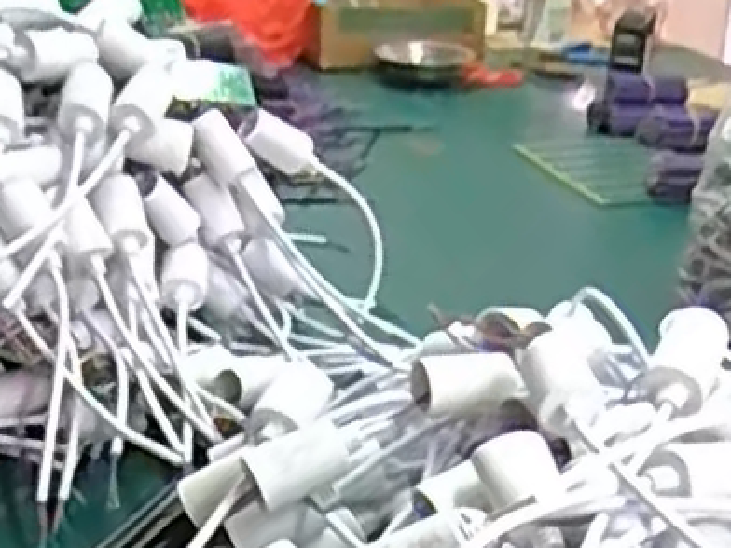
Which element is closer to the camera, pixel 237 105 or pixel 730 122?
pixel 237 105

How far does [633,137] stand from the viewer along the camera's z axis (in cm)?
137.5

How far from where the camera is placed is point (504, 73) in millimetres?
1693

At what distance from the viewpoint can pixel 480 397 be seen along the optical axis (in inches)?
20.84

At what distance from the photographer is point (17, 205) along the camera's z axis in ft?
2.214

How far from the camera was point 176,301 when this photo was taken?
743 mm

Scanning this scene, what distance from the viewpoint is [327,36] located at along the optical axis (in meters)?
1.676

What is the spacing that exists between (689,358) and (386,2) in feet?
4.329

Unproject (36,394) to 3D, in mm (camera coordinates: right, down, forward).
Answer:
(-182, 67, 666)

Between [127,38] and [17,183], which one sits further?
[127,38]

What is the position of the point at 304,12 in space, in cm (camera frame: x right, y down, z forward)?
(-8.1, -35.3, 166.4)

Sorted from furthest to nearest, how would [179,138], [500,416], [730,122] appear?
1. [730,122]
2. [179,138]
3. [500,416]

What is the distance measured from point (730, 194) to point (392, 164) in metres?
0.495

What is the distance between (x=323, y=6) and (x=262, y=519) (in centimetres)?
122.8

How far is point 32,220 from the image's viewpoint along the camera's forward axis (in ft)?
2.206

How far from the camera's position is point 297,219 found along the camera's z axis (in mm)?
1119

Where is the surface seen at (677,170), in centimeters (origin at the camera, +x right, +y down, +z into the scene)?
(30.8, -10.1, 117.2)

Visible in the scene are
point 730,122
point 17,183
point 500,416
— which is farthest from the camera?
point 730,122

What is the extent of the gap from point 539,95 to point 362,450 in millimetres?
1185

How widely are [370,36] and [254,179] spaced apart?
3.150 feet

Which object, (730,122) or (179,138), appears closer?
(179,138)

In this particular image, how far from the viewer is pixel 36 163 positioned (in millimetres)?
709

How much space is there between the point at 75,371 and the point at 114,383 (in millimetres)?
24
